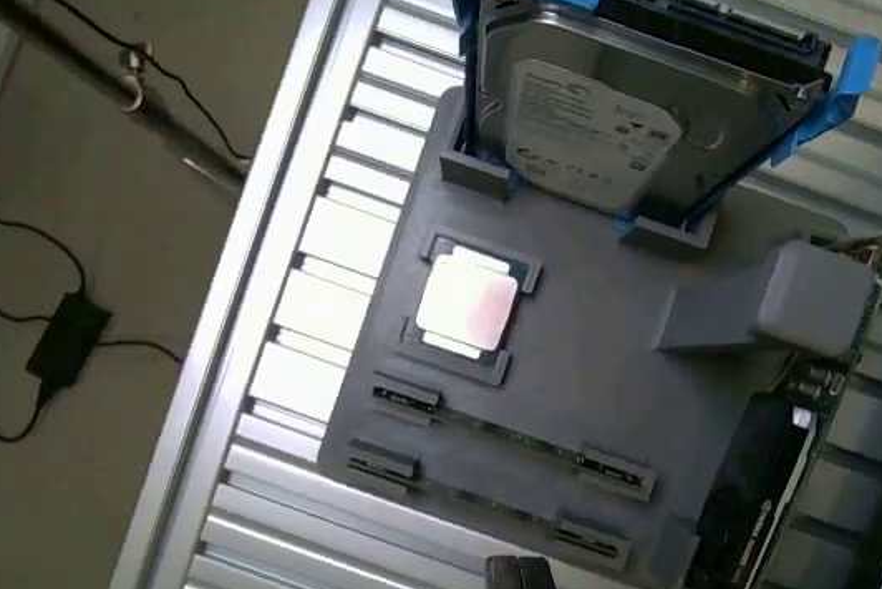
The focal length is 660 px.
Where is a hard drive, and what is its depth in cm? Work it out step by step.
Position in the image: (632, 111)
Opposite edges: (476, 43), (772, 146)
Size in pixels = √((772 − 476)² + (146 − 43)²) = 313 px
Real size ≈ 10.1 cm
Depth = focal length × real size ÷ size in pixels = 660 × 10.1 ÷ 313 = 21.3 cm
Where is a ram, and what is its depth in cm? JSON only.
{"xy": [508, 438], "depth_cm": 32.9}
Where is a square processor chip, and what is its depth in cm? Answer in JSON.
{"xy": [470, 299], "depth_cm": 31.3}
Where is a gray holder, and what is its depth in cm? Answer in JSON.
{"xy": [632, 400], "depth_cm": 32.7}
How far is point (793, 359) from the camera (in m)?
0.280
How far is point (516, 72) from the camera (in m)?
0.214
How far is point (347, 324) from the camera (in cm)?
33.6
